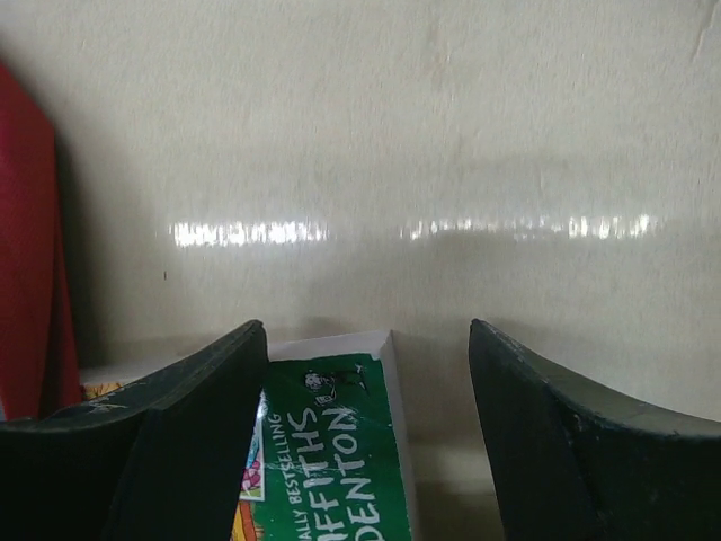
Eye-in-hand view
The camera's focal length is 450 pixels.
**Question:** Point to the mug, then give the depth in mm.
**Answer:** I can't see the mug here.

**Question:** Give a pixel on a green book, and its distance along the optical axis in mm.
**Answer:** x=339, y=452, 141 millimeters

